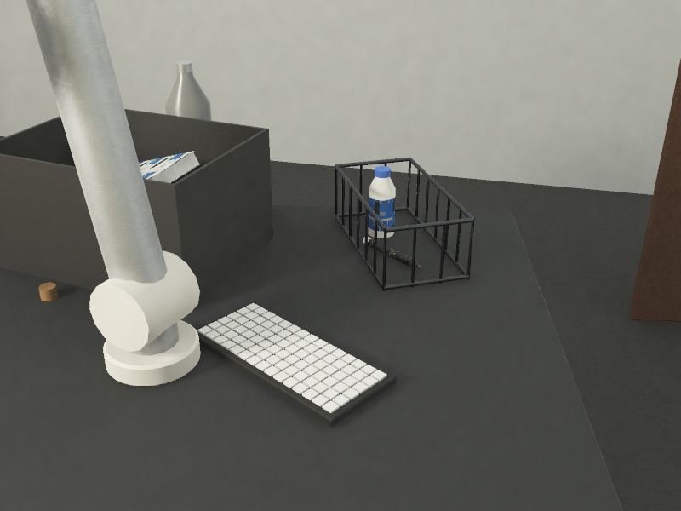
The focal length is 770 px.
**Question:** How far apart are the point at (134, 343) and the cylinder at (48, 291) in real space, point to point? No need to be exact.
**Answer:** 1 ft.

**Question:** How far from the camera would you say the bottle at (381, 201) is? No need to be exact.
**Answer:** 5 ft.

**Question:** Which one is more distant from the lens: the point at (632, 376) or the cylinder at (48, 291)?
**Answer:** The point at (632, 376).

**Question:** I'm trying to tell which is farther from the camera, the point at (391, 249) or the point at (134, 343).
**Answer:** The point at (391, 249).

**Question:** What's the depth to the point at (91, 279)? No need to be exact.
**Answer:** 4 ft.

